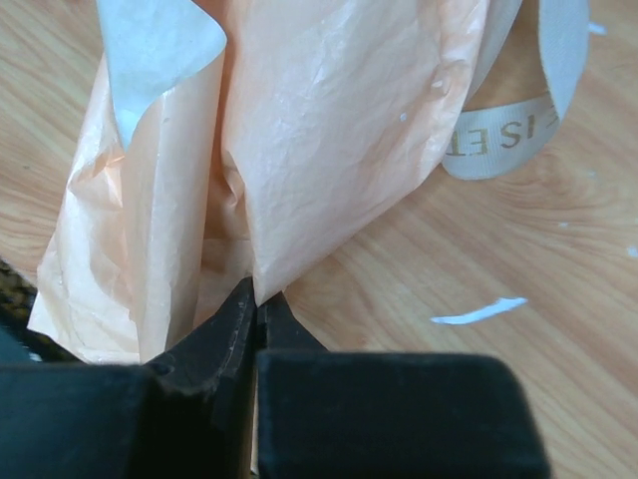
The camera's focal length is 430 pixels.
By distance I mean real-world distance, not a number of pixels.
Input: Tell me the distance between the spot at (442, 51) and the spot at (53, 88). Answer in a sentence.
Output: As the crow flies, the spot at (442, 51) to the spot at (53, 88) is 15.5 cm.
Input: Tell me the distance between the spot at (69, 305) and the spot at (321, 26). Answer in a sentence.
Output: As the crow flies, the spot at (69, 305) to the spot at (321, 26) is 12.3 cm.
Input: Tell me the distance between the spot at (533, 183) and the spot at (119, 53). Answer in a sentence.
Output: As the crow flies, the spot at (533, 183) to the spot at (119, 53) is 14.3 cm.
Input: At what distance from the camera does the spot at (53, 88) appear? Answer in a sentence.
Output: From the lens, the spot at (53, 88) is about 16.8 cm away.
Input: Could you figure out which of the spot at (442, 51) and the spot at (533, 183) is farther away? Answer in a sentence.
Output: Ranking the spot at (442, 51) and the spot at (533, 183) by depth, the farther comes out as the spot at (533, 183).
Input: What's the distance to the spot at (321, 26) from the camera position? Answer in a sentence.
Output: Along the camera's viewing axis, the spot at (321, 26) is 9.6 cm out.
